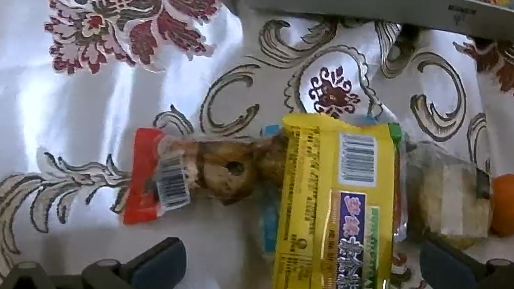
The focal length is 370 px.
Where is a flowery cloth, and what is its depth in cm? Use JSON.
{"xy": [76, 13], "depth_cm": 19.9}
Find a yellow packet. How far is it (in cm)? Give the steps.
Position in the image: (332, 265)
Opposite edges: (278, 225), (392, 234)
Size in the image = sqrt((392 - 278)^2 + (234 - 225)^2) = 114 px
Physical size ≈ 5.0 cm
Distance from the camera = focal length * physical size / size in the image = 370 * 5.0 / 114 = 16.2 cm
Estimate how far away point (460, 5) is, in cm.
24.5
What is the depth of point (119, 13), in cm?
21.6
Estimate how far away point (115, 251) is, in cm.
15.3
